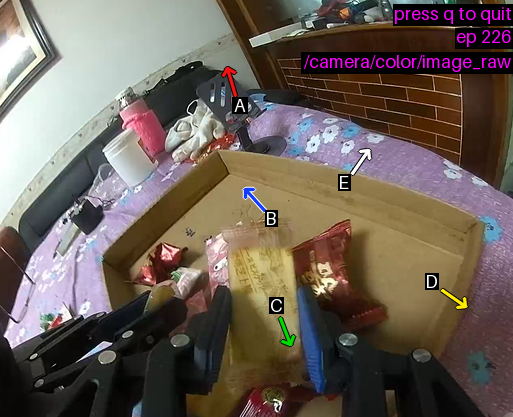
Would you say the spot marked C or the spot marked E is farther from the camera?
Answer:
the spot marked E
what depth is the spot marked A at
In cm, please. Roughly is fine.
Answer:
~161 cm
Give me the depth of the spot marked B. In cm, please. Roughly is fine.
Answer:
~29 cm
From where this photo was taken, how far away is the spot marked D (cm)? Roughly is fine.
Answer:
~10 cm
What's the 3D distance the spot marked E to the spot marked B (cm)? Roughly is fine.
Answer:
~14 cm
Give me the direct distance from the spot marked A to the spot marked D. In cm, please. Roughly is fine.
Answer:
~189 cm
